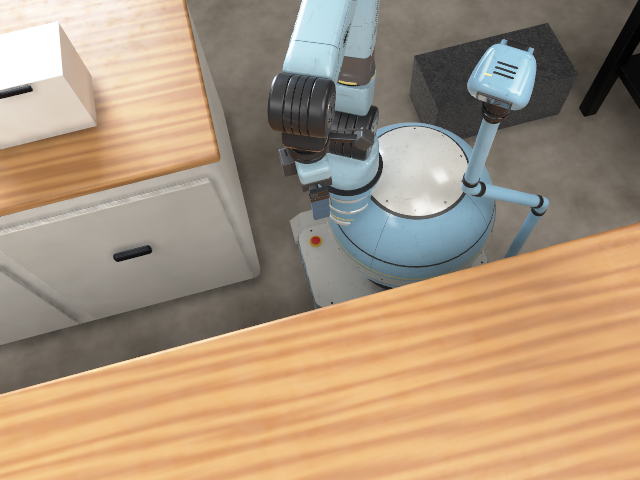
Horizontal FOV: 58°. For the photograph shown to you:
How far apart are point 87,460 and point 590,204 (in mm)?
2079

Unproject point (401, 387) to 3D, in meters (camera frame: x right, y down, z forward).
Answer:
(0.169, 0.305, 1.184)

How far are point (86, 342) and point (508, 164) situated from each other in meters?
1.886

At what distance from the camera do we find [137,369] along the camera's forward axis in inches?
48.54

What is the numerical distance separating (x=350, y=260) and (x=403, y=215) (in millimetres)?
263

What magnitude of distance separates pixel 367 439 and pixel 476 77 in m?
0.716

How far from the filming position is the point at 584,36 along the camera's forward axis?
2.742 metres

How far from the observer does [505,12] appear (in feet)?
9.306

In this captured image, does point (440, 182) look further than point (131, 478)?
Yes

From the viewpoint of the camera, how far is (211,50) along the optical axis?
111.97 inches

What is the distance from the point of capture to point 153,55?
1.626 m

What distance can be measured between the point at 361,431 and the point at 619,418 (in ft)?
1.677

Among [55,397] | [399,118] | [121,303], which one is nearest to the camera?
[55,397]

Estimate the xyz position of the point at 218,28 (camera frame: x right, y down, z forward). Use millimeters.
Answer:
(-515, -1073, 2904)

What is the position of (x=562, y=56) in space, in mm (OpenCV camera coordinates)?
(1005, -760, 2371)

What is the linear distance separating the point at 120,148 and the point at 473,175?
35.34 inches

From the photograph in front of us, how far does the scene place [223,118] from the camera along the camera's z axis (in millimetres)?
2490

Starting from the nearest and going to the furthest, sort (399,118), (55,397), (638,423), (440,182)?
1. (638,423)
2. (55,397)
3. (440,182)
4. (399,118)

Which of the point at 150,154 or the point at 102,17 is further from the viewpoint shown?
the point at 102,17

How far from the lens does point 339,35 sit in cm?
79.8

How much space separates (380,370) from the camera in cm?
120.2

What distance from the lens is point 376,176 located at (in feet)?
4.943
